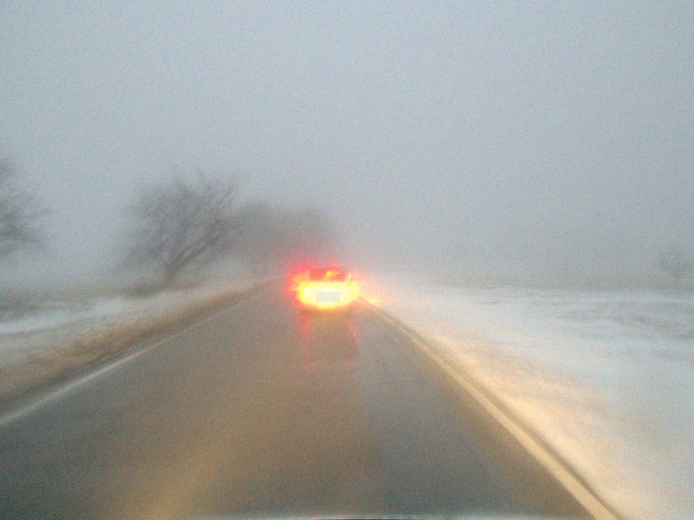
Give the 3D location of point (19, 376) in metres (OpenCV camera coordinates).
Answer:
(-4.47, 1.52, 9.71)

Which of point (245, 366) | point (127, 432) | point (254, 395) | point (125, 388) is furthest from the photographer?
point (245, 366)

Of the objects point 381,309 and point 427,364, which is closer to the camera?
point 427,364

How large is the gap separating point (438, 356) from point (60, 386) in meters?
5.67

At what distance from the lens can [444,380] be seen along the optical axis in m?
8.94

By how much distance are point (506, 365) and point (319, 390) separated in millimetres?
3688

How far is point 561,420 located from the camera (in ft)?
22.1

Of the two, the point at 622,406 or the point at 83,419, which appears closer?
the point at 83,419

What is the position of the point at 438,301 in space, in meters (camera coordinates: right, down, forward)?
(4.05, 1.77, 30.82)

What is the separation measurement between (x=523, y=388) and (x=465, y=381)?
29.6 inches

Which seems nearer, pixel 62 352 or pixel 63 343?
pixel 62 352

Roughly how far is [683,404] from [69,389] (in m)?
7.42

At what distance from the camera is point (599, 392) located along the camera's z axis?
8595 mm

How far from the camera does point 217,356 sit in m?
11.6

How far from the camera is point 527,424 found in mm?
6613

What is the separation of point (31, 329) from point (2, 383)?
28.4 feet

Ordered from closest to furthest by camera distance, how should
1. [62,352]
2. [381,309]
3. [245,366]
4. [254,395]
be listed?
1. [254,395]
2. [245,366]
3. [62,352]
4. [381,309]

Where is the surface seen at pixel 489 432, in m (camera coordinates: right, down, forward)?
(1.30, 1.50, 6.35)

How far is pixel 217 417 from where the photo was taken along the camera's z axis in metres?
6.96

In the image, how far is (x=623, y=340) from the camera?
51.9 ft

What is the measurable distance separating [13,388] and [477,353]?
6.95 meters

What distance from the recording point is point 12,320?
2209 cm

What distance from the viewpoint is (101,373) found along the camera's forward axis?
32.4 ft
